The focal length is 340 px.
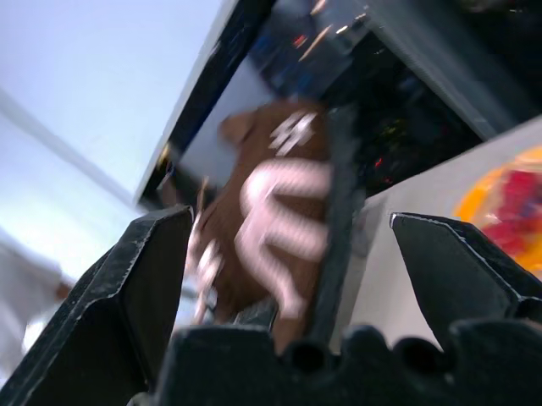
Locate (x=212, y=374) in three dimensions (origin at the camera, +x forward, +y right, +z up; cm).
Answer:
(4.4, -0.7, -2.3)

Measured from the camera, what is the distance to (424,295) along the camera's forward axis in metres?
0.09

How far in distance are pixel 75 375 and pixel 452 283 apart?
0.08 m

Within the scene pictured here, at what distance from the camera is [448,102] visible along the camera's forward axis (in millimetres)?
779

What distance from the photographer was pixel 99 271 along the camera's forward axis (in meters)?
0.06

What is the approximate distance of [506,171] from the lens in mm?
386

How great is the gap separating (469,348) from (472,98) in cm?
86.0

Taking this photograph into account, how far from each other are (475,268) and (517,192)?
0.35 meters

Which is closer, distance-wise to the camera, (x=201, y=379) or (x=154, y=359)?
(x=201, y=379)

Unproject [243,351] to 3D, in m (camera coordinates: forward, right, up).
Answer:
(0.047, -0.003, -0.021)

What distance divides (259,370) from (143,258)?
34 millimetres

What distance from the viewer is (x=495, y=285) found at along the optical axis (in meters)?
0.06

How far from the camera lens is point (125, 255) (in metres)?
0.07

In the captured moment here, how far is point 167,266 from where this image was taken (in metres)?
0.08

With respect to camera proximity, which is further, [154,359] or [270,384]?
[154,359]

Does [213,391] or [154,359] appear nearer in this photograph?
[213,391]

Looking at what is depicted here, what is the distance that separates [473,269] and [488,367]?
0.03 meters

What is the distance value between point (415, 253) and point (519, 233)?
30.8 cm

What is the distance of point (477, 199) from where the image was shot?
406 millimetres

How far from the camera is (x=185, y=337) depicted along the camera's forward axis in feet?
0.16

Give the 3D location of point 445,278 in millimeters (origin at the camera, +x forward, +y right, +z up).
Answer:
(78, 41, -18)
